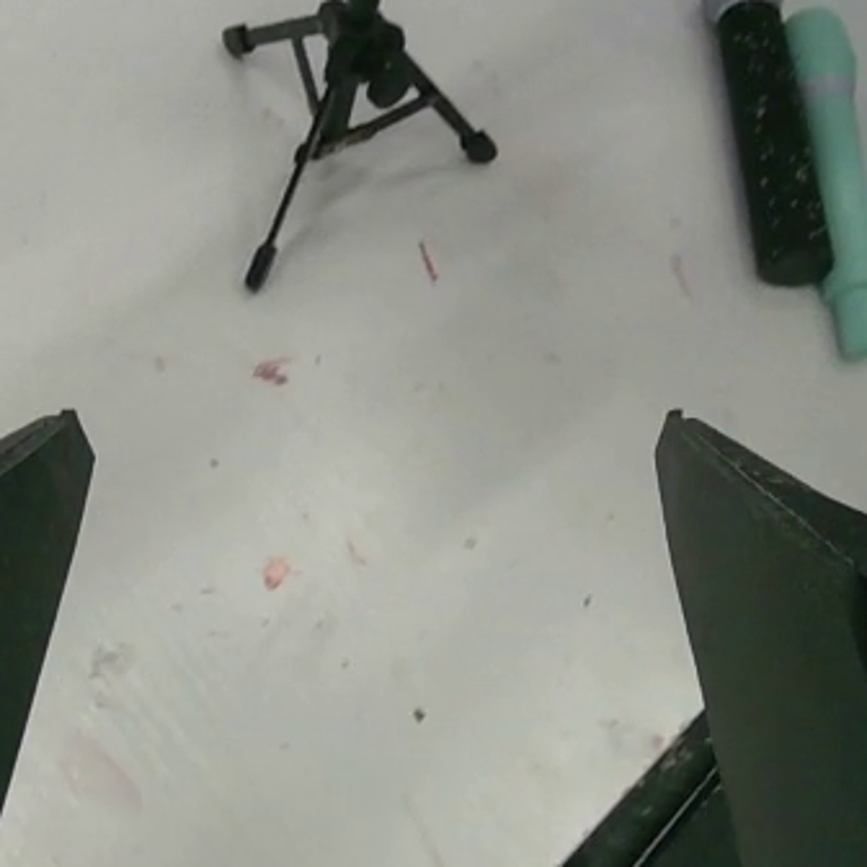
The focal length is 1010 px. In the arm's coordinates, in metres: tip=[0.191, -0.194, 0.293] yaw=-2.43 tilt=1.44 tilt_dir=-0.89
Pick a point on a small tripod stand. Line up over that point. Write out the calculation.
Small tripod stand: pixel (370, 60)
Where the gripper would land: (237, 749)
Gap right in the image ≈ 0.029 m
Gap up in the image ≈ 0.272 m
Image right, in the arm's axes = (cos(yaw), sin(yaw)) = (cos(-2.43), sin(-2.43)) = (-0.757, -0.653)
Image up, in the arm's axes = (-sin(yaw), cos(yaw)) = (0.653, -0.757)
Move = gap right × image right + gap up × image up = 0.029 × (-0.757, -0.653) + 0.272 × (0.653, -0.757) = (0.156, -0.225) m
New position = tip + move = (0.191, -0.194) + (0.156, -0.225) = (0.347, -0.419) m
Distance to move = √(0.156² + (-0.225)²) = 0.274 m
Lined up to begin with (within 0.02 m)? 0.274 ≥ 0.02, so no
